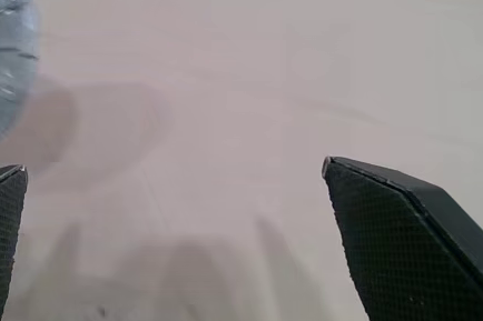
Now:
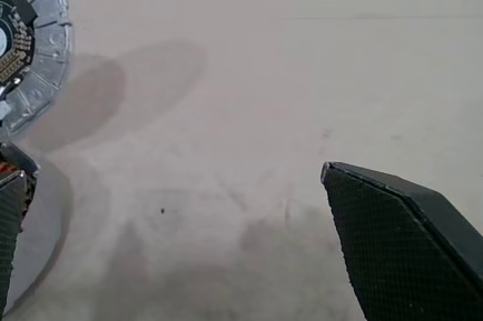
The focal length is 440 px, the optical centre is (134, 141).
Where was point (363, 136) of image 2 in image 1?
[339, 261]
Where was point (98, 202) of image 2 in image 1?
[22, 281]
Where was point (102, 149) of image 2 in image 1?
[38, 206]
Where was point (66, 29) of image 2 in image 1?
[28, 63]
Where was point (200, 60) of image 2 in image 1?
[167, 119]
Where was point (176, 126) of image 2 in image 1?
[130, 196]
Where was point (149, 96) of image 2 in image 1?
[103, 149]
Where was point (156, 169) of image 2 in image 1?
[100, 250]
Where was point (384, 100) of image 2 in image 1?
hidden
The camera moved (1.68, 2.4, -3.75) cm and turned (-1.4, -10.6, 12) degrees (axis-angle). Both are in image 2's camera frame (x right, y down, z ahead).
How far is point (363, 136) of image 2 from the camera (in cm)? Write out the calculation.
Same point in image 1: (339, 261)
Lens distortion: small
With the camera's turn undone = (339, 261) rotated by (1.4, 10.6, -12) degrees = (470, 204)
Disparity in x = 470 - 363 = 107 px
Pixels from centre = 470 - 134 = 336 px
Depth = (focal length × move right - pixels from centre × move ahead) / disparity = (440 × 1.68 - 336 × (-3.75)) / 107 = (739.2 - (-1260)) / 107 = 1999.2 / 107 = 18.7 cm
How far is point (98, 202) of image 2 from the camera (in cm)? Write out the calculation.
Same point in image 1: (22, 281)
Lens distortion: small
With the camera's turn undone = (22, 281) rotated by (1.4, 10.6, -12) degrees = (135, 277)
Disparity in y = 277 - 202 = 75 px
Pixels from centre = 277 - 141 = 136 px
Depth = (focal length × move down - pixels from centre × move ahead) / disparity = (440 × 2.4 - 136 × (-3.75)) / 75 = (1056 - (-510)) / 75 = 1566 / 75 = 20.9 cm
